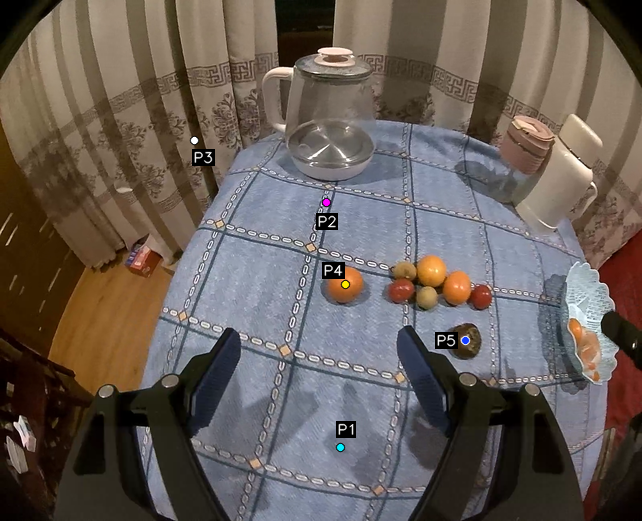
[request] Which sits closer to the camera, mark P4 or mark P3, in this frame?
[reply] Mark P4 sits closer.
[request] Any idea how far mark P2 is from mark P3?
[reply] approx 44.6 centimetres
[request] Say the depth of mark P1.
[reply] That's 19.3 centimetres.
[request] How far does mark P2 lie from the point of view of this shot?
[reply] Its depth is about 35.6 centimetres.
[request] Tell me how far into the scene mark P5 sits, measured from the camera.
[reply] Its depth is about 23.1 centimetres.
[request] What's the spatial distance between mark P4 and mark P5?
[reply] ~15.3 centimetres
